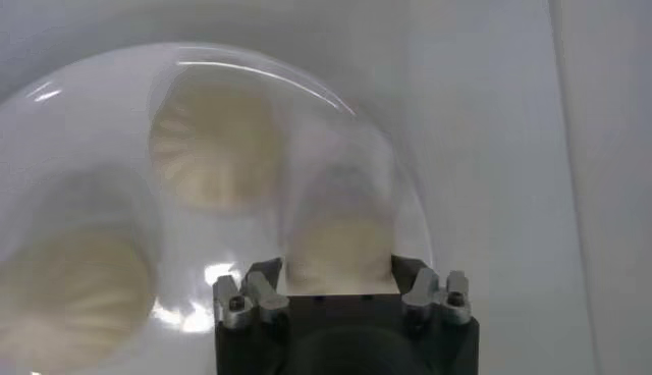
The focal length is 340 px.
> So how far away from us is the spot at 309,228 in this picture?
(A) 0.48 m
(B) 0.25 m
B
> In this picture, how far from the camera is the spot at 70,273?
(A) 0.77 m
(B) 0.20 m
(C) 0.10 m
(D) 0.39 m
B
> how far away is the spot at 143,231 from the spot at 70,273
(A) 0.08 m
(B) 0.13 m
(C) 0.04 m
(D) 0.03 m
C
> what depth is the spot at 267,165 at
(A) 0.23 m
(B) 0.42 m
(C) 0.76 m
(D) 1.39 m
A
